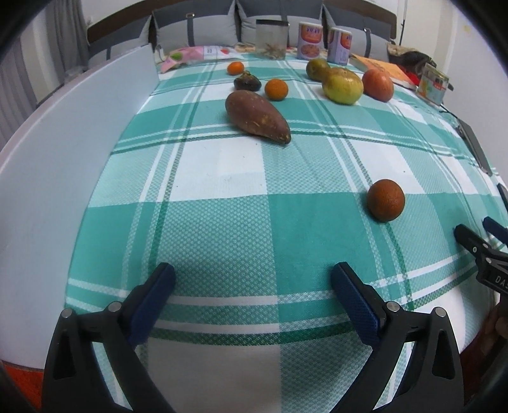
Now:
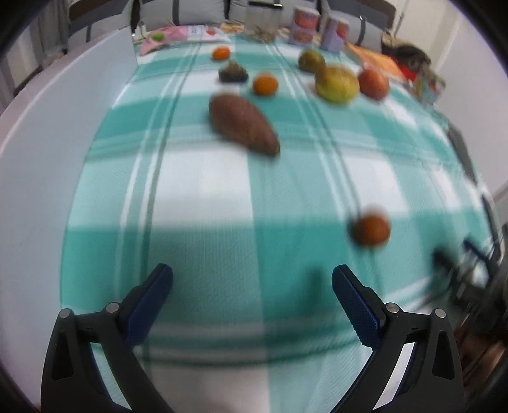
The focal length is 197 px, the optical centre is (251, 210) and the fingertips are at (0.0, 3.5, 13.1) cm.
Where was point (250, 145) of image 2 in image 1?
[264, 136]
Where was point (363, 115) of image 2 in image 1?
[370, 112]
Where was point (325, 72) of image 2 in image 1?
[329, 74]
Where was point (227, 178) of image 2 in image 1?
[242, 163]
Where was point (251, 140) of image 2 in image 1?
[263, 130]
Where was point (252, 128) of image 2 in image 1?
[264, 119]
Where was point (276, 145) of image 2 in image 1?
[287, 133]
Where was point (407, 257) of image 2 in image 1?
[427, 234]
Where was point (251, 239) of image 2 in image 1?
[264, 211]
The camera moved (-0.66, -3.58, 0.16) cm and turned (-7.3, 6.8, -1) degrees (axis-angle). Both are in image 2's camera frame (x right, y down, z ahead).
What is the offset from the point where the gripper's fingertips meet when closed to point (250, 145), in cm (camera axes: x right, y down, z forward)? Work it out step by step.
In image 1: (264, 136)
Lens distortion: too large to triangulate
Depth ≈ 15.9 cm
Right of the camera ≈ -0.1 cm
Down from the camera ≈ -5.4 cm
Offset = (right, down, depth) - fingertips = (-0.1, -5.4, 15.9) - (0.0, 3.5, 13.1) = (-0.1, -8.9, 2.8) cm
Is that point where the fingertips would close? no
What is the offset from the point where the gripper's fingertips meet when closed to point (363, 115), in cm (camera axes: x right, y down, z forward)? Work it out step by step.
In image 1: (370, 112)
Lens distortion: too large to triangulate
Depth ≈ 22.9 cm
Right of the camera ≈ 16.4 cm
Down from the camera ≈ -13.9 cm
Offset = (right, down, depth) - fingertips = (16.4, -13.9, 22.9) - (0.0, 3.5, 13.1) = (16.4, -17.4, 9.8) cm
Is that point where the fingertips would close? no
